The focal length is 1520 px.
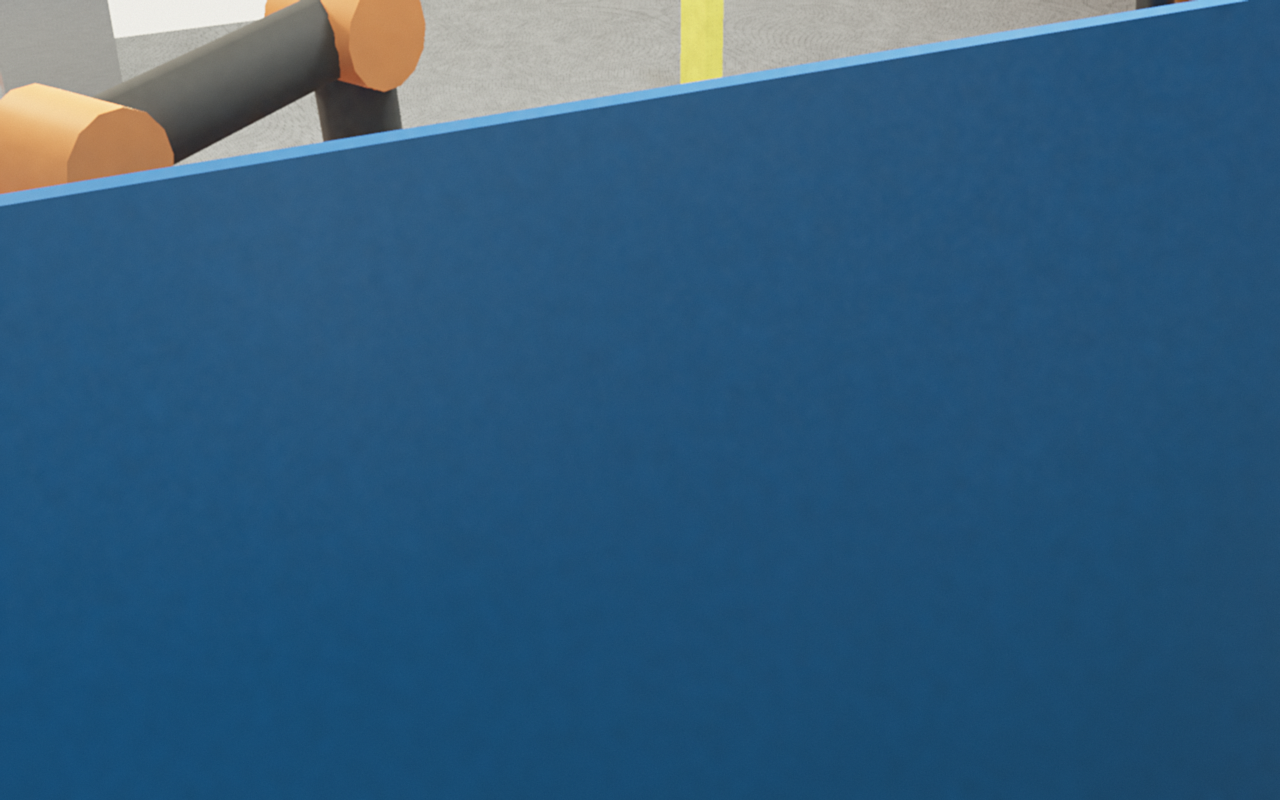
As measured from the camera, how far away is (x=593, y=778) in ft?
4.372

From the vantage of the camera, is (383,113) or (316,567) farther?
(383,113)

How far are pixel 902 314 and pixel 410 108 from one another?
156.09 inches

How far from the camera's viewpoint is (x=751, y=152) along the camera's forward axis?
3.685ft

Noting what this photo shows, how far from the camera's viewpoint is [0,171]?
1.169 metres

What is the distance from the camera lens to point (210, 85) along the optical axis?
124.0cm

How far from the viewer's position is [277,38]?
1.295 metres

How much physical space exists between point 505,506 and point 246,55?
0.446m

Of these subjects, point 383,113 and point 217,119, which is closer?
point 217,119

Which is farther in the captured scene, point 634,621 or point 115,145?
point 634,621

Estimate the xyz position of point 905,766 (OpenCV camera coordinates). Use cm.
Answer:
(26.6, 36.8, 152.8)

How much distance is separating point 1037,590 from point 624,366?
574 millimetres

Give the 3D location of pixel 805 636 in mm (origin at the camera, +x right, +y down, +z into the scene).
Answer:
(150, 214, 1378)

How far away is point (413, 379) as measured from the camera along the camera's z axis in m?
1.076

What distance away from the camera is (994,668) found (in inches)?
60.06

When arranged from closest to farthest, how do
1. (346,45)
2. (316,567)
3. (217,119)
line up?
(316,567)
(217,119)
(346,45)

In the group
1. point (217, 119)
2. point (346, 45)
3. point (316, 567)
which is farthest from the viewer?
point (346, 45)

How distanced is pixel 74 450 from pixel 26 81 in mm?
3793

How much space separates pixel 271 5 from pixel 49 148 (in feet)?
1.019

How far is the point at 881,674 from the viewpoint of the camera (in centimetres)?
144.9

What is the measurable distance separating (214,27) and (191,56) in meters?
4.957

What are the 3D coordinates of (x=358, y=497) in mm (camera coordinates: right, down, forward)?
(-203, 70, 1097)

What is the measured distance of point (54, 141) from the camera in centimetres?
113.3
